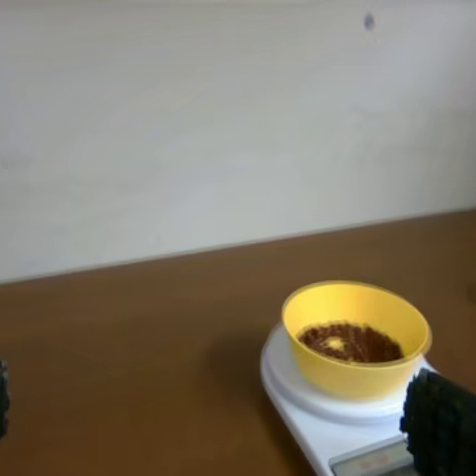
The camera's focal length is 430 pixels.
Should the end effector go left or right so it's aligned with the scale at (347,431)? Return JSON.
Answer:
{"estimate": "right"}
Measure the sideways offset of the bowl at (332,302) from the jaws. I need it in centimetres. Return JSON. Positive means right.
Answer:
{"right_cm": 11.5}
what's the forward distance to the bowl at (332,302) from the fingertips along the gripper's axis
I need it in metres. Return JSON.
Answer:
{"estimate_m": 0.277}
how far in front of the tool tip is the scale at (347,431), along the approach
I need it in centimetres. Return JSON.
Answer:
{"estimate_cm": 16.1}
